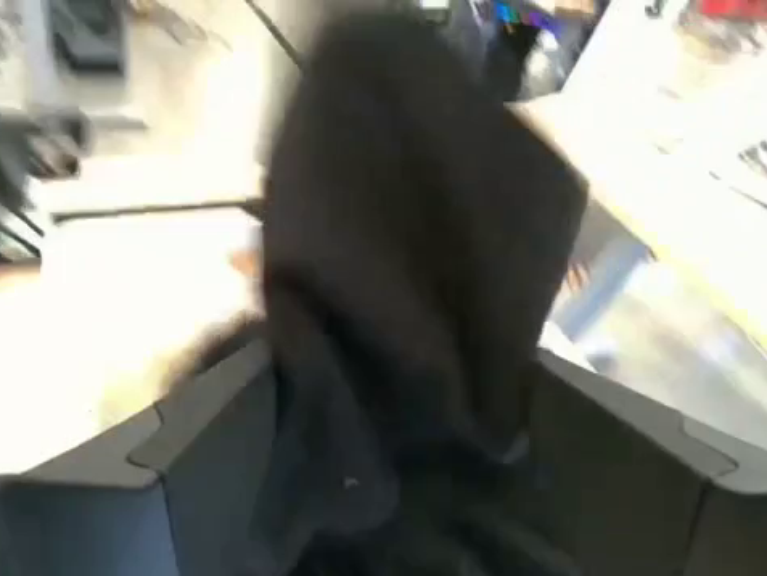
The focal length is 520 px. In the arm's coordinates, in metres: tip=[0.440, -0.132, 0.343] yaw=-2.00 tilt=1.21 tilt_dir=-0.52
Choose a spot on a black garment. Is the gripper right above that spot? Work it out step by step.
Black garment: at (425, 201)
Spot straight below the gripper: (398, 380)
Gap right in the image ≈ -0.002 m
Gap up in the image ≈ 0.019 m
Image right, in the arm's axes = (cos(yaw), sin(yaw)) = (cos(-2.00), sin(-2.00)) = (-0.416, -0.909)
Image up, in the arm's axes = (-sin(yaw), cos(yaw)) = (0.909, -0.416)
Move = gap right × image right + gap up × image up = -0.002 × (-0.416, -0.909) + 0.019 × (0.909, -0.416) = (0.018, -0.006) m
Target = tip + move = (0.440, -0.132) + (0.018, -0.006) = (0.458, -0.138) m
Distance to move = √(0.018² + (-0.006)²) = 0.019 m
Lined up (within 0.02 m)? 0.019 < 0.02, so yes
